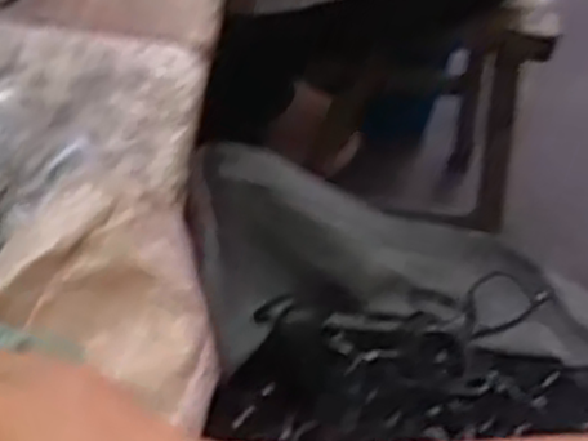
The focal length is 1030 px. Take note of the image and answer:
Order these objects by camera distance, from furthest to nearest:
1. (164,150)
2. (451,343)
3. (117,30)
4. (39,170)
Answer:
(451,343), (117,30), (164,150), (39,170)

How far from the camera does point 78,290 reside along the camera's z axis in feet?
1.648

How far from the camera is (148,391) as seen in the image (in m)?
0.481

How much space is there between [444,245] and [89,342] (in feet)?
2.426

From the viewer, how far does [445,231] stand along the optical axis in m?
1.209

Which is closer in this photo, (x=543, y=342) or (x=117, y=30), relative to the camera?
(x=117, y=30)

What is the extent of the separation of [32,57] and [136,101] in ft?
0.345

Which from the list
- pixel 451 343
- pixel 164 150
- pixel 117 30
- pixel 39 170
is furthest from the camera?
pixel 451 343

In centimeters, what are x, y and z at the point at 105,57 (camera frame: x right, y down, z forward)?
(-13.8, -12.0, 75.9)

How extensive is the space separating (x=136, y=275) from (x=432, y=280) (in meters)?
0.647

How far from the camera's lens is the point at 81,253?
508 millimetres

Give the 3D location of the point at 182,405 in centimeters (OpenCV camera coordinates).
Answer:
(-5.1, 8.7, 47.8)

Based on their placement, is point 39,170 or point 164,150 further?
point 164,150

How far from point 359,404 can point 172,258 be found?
1.212ft

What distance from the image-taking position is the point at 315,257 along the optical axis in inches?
42.51

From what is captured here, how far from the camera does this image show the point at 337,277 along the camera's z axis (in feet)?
3.617

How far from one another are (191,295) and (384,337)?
46.2cm

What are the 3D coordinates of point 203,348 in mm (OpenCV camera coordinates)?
(-45, 64, 518)

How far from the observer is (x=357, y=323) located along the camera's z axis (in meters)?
1.002

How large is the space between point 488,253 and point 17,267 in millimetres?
778

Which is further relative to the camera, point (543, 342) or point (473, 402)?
point (543, 342)

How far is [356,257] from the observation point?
3.532 feet

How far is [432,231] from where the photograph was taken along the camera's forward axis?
3.971ft
